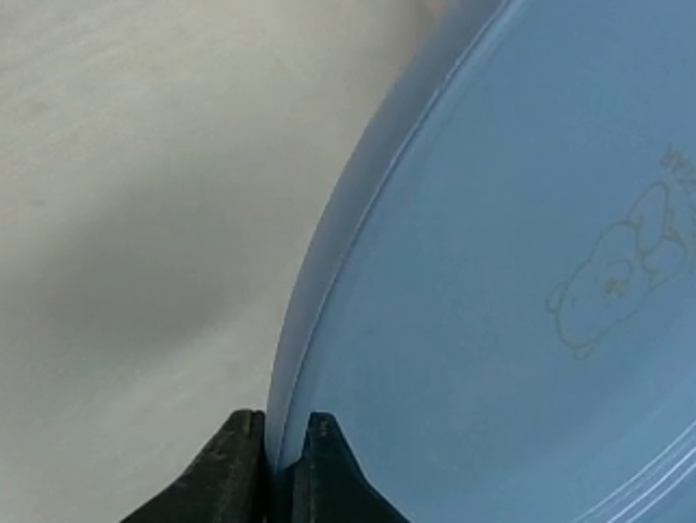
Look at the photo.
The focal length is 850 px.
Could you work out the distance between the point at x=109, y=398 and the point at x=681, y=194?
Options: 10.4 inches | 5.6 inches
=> 10.4 inches
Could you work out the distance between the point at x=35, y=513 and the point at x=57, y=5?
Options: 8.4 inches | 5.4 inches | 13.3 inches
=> 8.4 inches
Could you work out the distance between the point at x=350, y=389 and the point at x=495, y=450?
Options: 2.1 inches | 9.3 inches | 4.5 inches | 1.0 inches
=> 2.1 inches
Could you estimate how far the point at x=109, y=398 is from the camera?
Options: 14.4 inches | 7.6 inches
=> 14.4 inches
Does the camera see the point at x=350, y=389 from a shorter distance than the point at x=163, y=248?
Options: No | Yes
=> Yes
